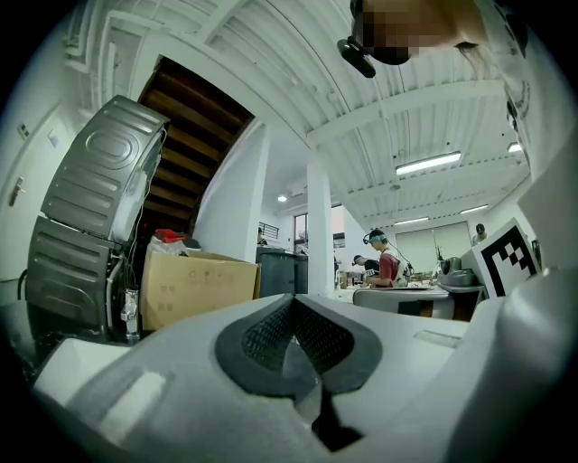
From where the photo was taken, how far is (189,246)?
1152 mm

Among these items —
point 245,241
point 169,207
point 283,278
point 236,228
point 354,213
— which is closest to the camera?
point 245,241

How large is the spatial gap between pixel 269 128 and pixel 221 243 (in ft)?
4.449

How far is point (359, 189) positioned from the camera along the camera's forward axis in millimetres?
2879

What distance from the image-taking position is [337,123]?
4.538ft

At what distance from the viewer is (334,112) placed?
1.322 metres

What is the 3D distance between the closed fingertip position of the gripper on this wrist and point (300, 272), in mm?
1689

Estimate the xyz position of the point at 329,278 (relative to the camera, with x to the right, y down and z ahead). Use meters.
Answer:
(0.408, 0.532, 1.385)

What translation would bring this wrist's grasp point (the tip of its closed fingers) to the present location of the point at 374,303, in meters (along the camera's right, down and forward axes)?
(0.081, 0.026, 0.013)

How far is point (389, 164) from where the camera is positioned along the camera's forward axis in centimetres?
199.8

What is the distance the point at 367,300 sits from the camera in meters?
0.131

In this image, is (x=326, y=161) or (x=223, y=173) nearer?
(x=223, y=173)

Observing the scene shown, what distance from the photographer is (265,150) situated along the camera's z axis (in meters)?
1.249

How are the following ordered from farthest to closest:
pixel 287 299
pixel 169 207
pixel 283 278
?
1. pixel 169 207
2. pixel 283 278
3. pixel 287 299

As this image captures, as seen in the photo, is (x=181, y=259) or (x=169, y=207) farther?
(x=169, y=207)

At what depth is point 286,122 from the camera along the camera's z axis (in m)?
1.284

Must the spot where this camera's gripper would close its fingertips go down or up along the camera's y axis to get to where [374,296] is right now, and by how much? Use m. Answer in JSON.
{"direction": "down", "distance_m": 0.019}

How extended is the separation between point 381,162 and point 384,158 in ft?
0.314

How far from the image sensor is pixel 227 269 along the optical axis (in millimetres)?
578

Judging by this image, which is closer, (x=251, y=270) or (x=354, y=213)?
(x=251, y=270)

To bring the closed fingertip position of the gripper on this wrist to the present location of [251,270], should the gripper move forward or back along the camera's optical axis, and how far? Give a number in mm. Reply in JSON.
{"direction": "forward", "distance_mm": 585}

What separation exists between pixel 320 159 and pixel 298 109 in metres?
0.745

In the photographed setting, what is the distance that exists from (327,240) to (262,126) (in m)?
1.582

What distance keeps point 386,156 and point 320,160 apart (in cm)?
121.0

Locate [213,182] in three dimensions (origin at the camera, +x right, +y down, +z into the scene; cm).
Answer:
(-125.9, -76.7, 199.0)

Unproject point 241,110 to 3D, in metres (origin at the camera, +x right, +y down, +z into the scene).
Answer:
(-0.590, -1.417, 1.277)

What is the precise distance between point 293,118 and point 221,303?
1.866 metres
